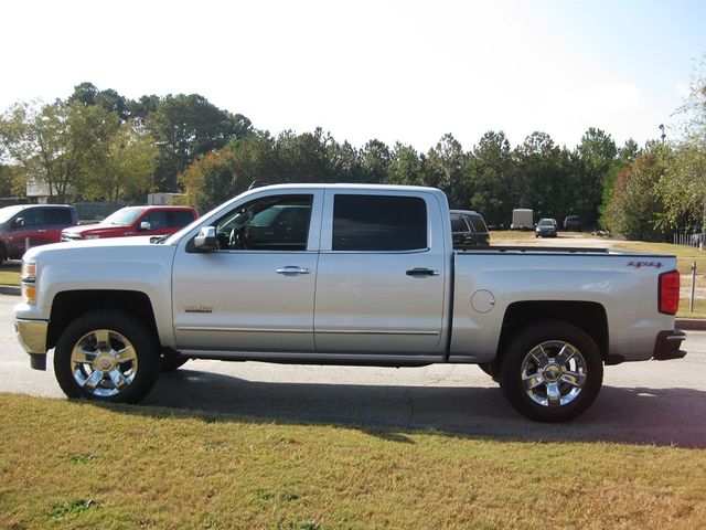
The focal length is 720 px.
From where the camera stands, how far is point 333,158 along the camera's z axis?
70.6 meters

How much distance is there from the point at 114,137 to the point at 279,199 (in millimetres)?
48217

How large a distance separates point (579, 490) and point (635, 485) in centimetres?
38

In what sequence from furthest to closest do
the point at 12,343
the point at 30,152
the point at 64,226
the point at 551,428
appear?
the point at 30,152, the point at 64,226, the point at 12,343, the point at 551,428

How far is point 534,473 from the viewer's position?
14.5ft

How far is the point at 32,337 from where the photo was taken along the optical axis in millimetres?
6211

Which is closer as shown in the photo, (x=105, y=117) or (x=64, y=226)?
(x=64, y=226)

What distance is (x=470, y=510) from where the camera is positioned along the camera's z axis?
12.6 feet

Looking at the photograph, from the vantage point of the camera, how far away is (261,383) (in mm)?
7629

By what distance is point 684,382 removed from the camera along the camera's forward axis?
26.4 ft

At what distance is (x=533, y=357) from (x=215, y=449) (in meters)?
2.85

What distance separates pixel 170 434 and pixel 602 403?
418 cm

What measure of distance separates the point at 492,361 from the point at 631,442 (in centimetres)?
131

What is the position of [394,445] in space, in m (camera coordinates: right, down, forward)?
(0.28, 1.23, 4.93)

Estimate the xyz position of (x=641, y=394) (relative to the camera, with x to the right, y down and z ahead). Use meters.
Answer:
(2.96, 1.33, 7.40)

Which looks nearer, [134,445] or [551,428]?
[134,445]

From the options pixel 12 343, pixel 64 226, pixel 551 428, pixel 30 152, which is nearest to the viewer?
pixel 551 428

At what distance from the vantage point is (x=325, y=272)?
606 centimetres

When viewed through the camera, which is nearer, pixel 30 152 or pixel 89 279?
pixel 89 279

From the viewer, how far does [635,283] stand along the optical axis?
6039mm

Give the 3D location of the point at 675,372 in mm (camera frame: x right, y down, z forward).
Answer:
(3848, 1283, 8594)

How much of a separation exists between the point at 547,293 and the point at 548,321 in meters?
0.32

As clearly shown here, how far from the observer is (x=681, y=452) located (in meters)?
5.04
